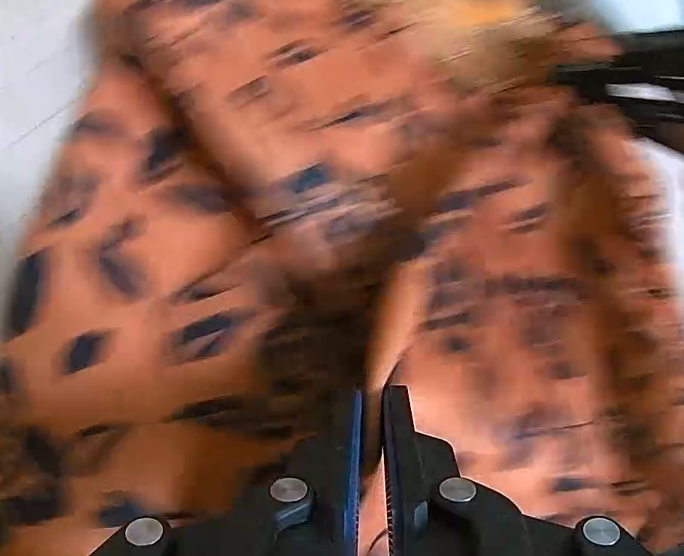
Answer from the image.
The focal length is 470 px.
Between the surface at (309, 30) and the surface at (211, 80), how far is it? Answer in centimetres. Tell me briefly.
The distance is about 7.6 cm.
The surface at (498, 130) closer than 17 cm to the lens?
no
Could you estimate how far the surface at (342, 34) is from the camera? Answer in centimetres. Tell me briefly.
23.8 cm, roughly.
